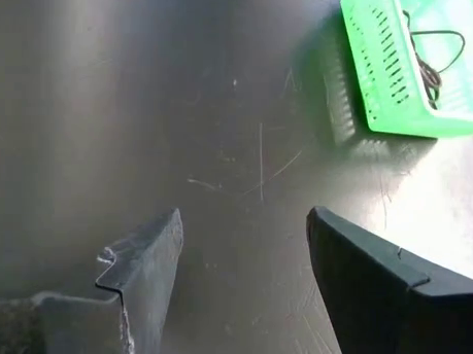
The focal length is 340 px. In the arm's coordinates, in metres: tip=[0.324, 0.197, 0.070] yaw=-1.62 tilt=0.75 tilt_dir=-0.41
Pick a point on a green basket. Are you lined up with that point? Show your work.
Green basket: pixel (431, 55)
Where the gripper would land if it went straight down: (192, 250)
Gap right in the picture: about 0.215 m
Gap up in the picture: about 0.178 m
Picture right, in the arm's axes = (cos(yaw), sin(yaw)) = (cos(-1.62), sin(-1.62)) = (-0.049, -0.999)
Picture up, in the arm's axes = (-sin(yaw), cos(yaw)) = (0.999, -0.049)
Move = gap right * picture right + gap up * picture up = 0.215 * (-0.049, -0.999) + 0.178 * (0.999, -0.049) = (0.167, -0.224) m
Goal = tip + move = (0.324, 0.197) + (0.167, -0.224) = (0.491, -0.027) m
Length of the move = sqrt(0.167^2 + (-0.224)^2) = 0.279 m
Lined up (within 0.02 m)? 0.279 >= 0.02, so no
